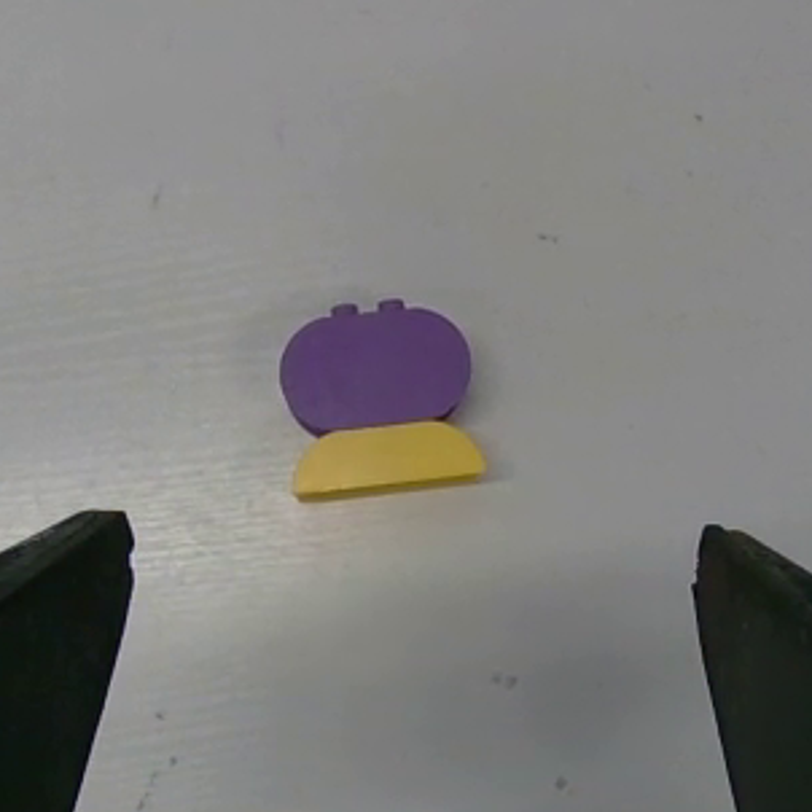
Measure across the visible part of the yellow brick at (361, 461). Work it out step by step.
Physical size ≈ 6.1 cm
Opposite edges: (297, 470), (481, 447)
Apparent size = √((481 - 297)² + (470 - 447)²) = 185 px
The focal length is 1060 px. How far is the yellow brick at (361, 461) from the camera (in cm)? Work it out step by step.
Distance from the camera = focal length × physical size / apparent size = 1060 × 6.1 / 185 = 35.0 cm
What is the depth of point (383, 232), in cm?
38.7
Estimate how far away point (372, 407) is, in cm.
34.7
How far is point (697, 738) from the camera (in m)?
0.371
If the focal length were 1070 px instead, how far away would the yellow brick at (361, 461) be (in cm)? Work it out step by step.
Distance from the camera = focal length × physical size / apparent size = 1070 × 6.1 / 185 = 35.3 cm
